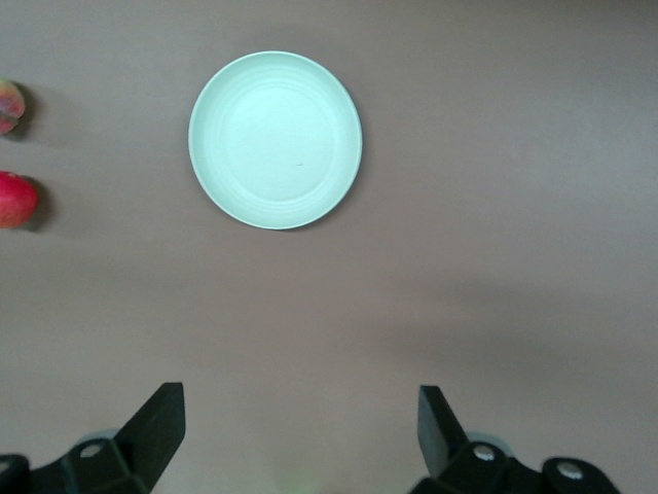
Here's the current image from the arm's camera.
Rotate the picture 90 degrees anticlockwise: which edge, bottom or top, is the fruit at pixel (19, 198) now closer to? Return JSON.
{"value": "bottom"}
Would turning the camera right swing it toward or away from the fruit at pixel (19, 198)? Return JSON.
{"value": "away from"}
